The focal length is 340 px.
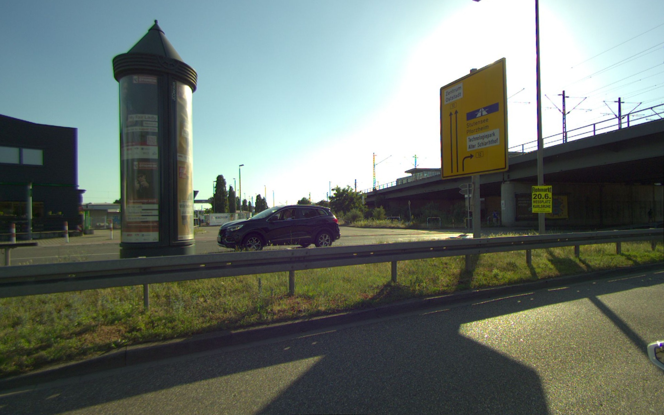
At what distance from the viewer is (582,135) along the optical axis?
86.1 ft

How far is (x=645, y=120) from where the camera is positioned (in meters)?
21.6

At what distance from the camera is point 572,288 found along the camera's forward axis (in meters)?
6.08

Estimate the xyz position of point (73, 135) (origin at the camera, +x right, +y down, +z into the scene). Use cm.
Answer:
(-1863, -511, 2429)

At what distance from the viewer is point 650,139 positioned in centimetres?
2332

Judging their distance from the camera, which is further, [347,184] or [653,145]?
[347,184]

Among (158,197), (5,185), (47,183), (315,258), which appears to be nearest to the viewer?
(315,258)

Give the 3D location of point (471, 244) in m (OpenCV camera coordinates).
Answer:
(2.74, 0.67, 6.79)

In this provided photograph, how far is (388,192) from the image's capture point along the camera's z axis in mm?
75845

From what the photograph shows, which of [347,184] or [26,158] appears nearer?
[26,158]

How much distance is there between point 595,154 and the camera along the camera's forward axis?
27.3 metres

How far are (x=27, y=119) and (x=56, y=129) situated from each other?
1.56m

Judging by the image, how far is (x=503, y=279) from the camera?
20.4 feet

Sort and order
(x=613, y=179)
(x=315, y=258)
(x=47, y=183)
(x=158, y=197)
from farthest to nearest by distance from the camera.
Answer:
(x=613, y=179)
(x=47, y=183)
(x=158, y=197)
(x=315, y=258)

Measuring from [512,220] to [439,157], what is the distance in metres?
29.7

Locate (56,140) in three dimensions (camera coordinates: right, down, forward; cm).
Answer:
(-1930, -464, 2362)

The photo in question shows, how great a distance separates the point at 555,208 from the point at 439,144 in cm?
3481

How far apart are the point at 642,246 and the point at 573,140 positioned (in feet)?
64.9

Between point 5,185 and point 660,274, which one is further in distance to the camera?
point 5,185

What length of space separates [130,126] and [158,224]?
2.04 meters

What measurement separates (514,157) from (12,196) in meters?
40.4

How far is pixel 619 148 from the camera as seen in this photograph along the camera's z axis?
25363 mm

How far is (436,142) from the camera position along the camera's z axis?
37.6 feet
